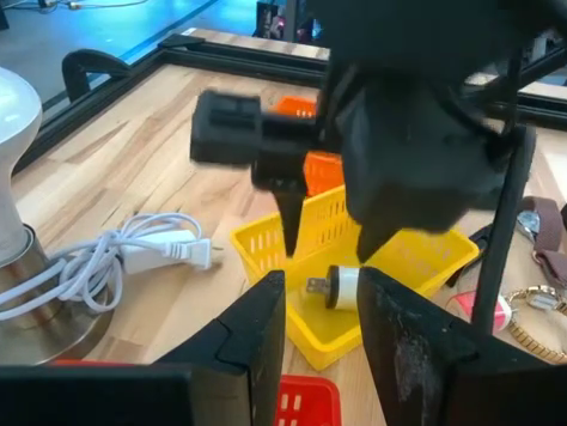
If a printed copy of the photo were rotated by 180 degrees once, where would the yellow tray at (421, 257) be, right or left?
left
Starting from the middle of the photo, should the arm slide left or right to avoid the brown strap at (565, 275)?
left
